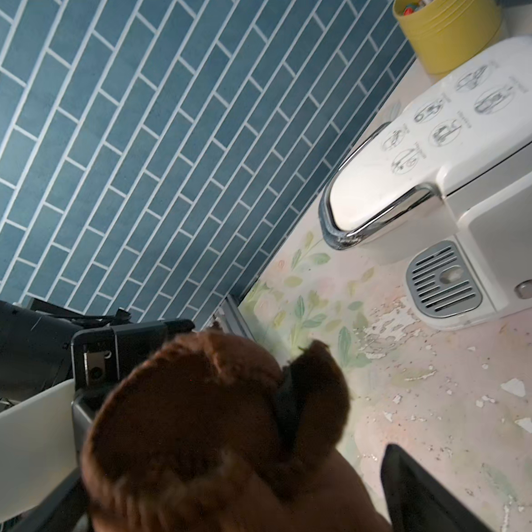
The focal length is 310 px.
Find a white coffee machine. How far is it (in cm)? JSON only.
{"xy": [458, 142], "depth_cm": 22.8}
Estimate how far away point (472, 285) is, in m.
0.38
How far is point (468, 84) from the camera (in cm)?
24.1
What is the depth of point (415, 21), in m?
0.45
